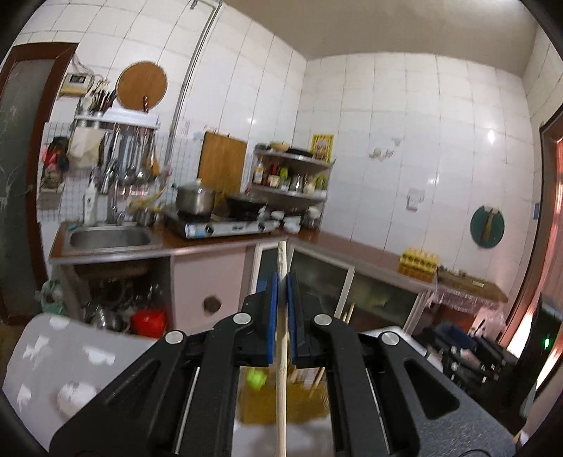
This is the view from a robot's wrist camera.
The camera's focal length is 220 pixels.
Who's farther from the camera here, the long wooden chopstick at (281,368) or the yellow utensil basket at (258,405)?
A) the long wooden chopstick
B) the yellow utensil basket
B) the yellow utensil basket

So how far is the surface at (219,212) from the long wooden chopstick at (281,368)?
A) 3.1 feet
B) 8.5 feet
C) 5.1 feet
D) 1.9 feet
C) 5.1 feet

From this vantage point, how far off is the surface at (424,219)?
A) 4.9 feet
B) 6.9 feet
A) 4.9 feet

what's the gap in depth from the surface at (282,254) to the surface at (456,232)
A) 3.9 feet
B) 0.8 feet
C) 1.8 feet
A) 3.9 feet

